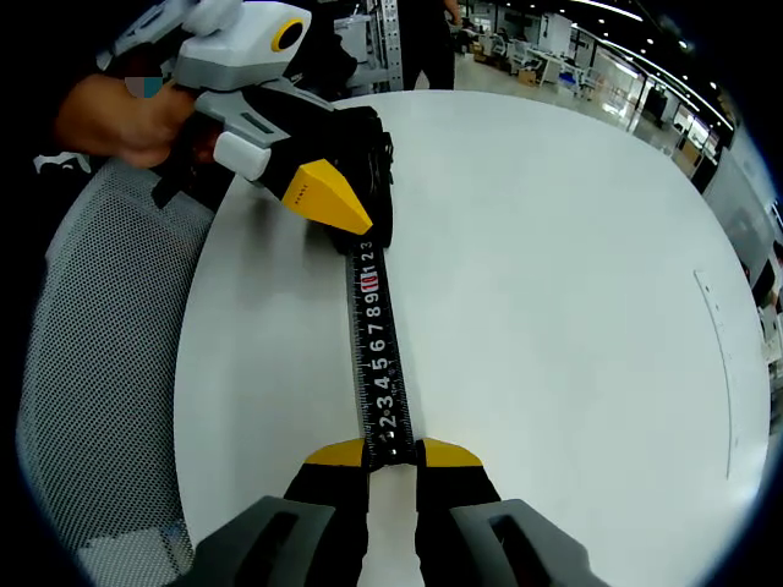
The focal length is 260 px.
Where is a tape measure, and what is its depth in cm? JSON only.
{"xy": [389, 443], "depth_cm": 10.3}
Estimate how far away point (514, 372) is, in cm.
13.7
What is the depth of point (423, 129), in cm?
25.5
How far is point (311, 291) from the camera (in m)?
0.168
